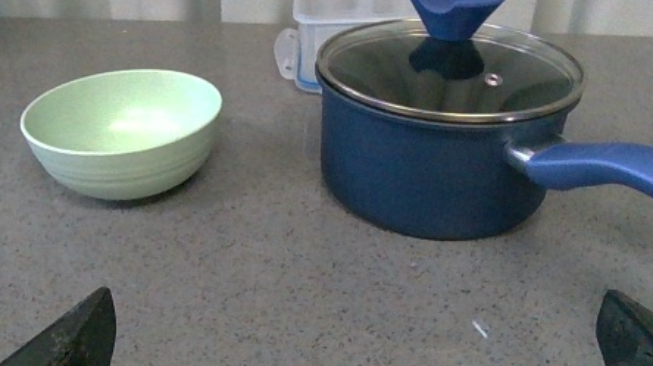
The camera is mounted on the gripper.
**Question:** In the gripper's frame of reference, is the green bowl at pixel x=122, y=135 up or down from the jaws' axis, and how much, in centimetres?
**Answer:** Down 13.2 centimeters.

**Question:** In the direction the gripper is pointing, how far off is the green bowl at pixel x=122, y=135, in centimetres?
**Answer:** 32.9 centimeters.

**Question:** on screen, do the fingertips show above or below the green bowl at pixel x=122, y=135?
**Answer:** Below.

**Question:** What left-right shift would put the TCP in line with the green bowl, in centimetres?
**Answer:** Left 14.4 centimeters.

